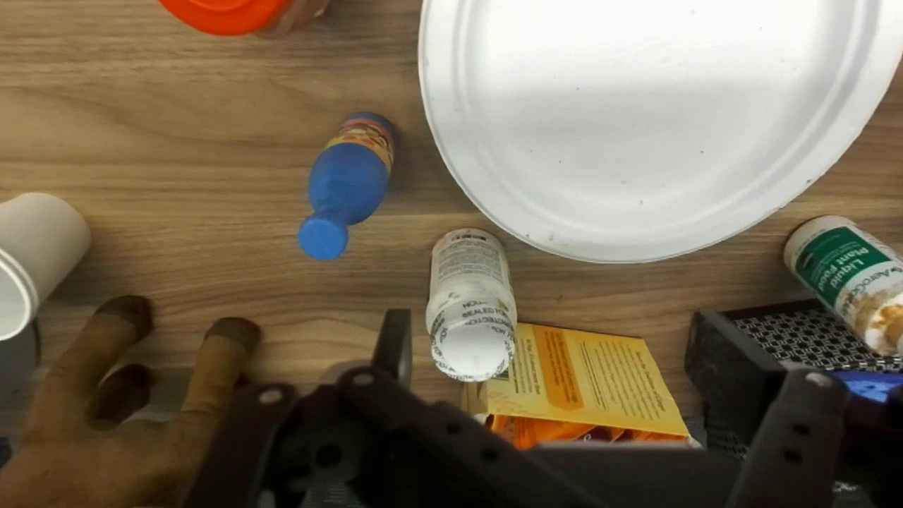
If y increases upward from the bottom of the image, is the y of the white bottle at 470,310 minus the y of the blue bottle at 349,180 negative or positive?
negative
Cutting away the image from the top down, is the blue bottle at 349,180 gone before the white bottle at 470,310?
yes
